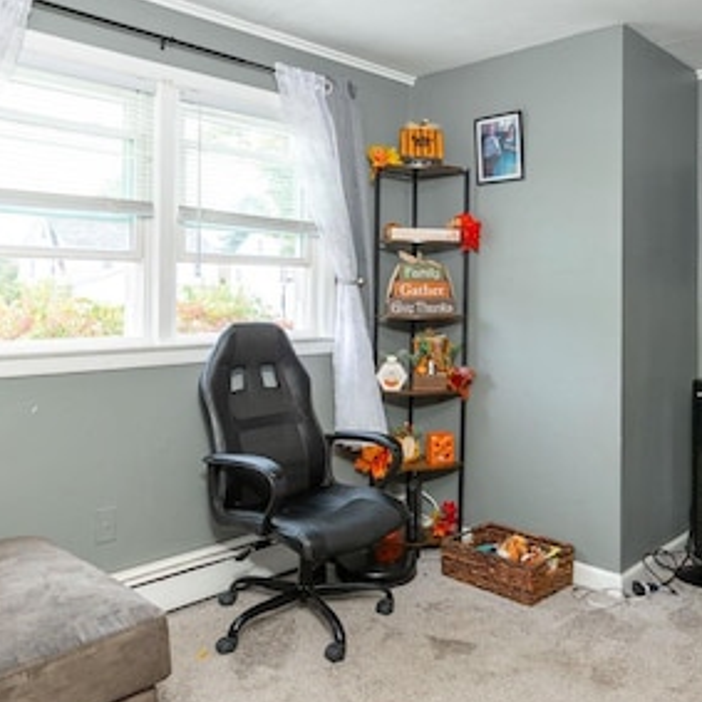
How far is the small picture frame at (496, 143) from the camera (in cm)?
345.1
